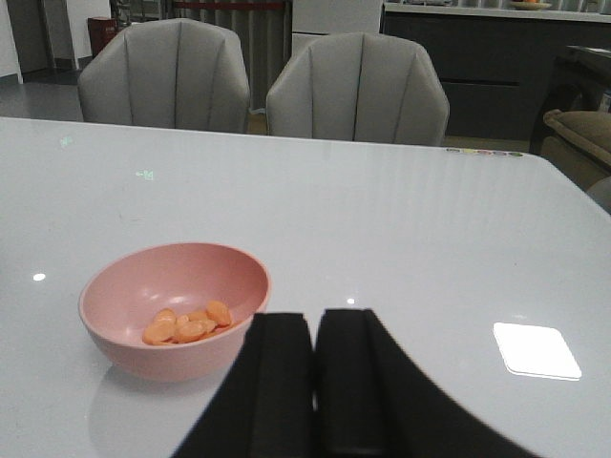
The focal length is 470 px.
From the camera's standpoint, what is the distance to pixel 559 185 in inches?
29.00

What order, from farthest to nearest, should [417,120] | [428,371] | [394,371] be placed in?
[417,120] → [428,371] → [394,371]

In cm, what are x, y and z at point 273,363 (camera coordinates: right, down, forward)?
(-0.6, 3.0, 9.6)

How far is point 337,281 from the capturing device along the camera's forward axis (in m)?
0.47

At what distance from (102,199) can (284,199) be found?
0.24 meters

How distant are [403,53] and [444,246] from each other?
34.42 inches

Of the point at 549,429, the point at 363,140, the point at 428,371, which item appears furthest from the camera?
the point at 363,140

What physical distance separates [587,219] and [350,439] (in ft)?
2.18

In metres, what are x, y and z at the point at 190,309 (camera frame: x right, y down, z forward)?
(-0.095, 0.077, 0.398)

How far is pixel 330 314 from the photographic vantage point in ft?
0.38

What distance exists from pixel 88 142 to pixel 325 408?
2.793 feet

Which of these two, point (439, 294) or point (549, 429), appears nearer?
point (549, 429)

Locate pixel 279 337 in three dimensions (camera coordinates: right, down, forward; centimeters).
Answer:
(-0.5, 2.7, 10.6)

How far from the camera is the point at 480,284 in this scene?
47.6 centimetres

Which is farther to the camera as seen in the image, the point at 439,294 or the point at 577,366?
the point at 439,294

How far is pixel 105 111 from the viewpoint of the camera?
1339 mm

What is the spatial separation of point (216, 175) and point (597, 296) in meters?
0.51

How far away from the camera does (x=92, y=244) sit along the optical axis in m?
0.51

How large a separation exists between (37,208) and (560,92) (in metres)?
1.99

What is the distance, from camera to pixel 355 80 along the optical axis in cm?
132.1

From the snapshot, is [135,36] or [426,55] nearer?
[426,55]

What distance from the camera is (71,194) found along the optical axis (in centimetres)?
63.1

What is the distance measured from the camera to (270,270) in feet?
1.58
